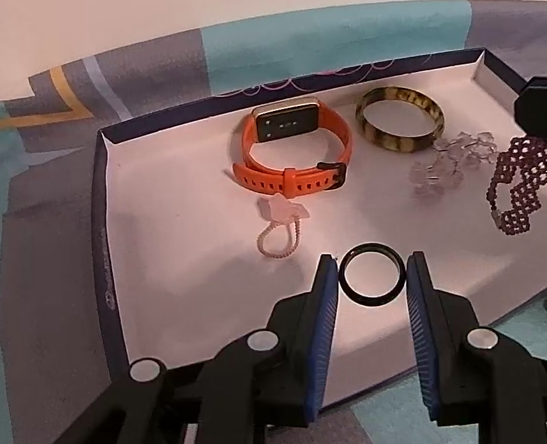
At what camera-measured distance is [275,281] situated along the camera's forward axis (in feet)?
0.626

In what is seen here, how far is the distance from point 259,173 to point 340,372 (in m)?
0.110

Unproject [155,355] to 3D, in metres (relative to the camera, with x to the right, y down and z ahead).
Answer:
(-0.057, 0.063, 0.172)

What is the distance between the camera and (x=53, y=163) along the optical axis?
0.252 meters

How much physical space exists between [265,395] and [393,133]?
21.3cm

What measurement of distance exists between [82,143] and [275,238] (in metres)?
0.173

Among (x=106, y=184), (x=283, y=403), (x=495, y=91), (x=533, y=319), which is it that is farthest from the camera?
(x=495, y=91)

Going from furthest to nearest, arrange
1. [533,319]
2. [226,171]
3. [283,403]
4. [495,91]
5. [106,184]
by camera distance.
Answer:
[495,91] > [226,171] > [106,184] > [533,319] > [283,403]

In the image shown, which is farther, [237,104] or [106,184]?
[237,104]

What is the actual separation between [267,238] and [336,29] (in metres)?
0.189

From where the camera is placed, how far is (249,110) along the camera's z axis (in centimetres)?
24.7

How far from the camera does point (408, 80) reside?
26.6 cm

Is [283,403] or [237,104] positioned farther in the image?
[237,104]

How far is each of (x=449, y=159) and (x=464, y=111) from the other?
7.0 cm

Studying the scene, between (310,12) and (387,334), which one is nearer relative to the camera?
(387,334)

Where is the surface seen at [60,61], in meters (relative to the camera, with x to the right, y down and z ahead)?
(-0.175, -0.114, 0.258)

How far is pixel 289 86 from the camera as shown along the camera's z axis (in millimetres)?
243

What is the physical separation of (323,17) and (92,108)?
0.199 metres

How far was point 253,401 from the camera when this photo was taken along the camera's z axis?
0.234ft

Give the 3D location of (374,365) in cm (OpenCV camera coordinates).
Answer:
(4.1, 6.5, 16.2)

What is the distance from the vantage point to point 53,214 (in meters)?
0.225

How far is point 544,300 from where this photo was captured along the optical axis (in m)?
0.170

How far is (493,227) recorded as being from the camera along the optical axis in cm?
19.8
